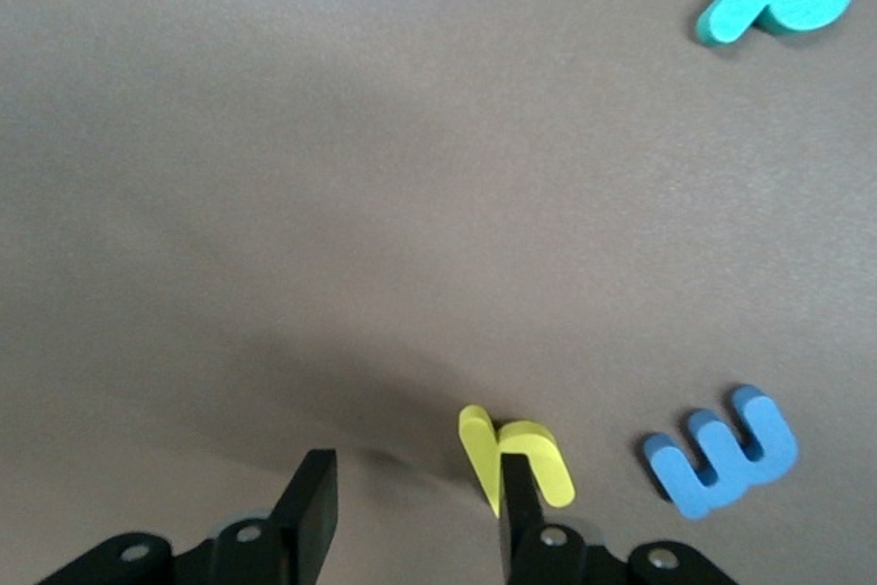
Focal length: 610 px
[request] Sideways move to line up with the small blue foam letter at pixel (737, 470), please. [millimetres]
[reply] 86 millimetres right
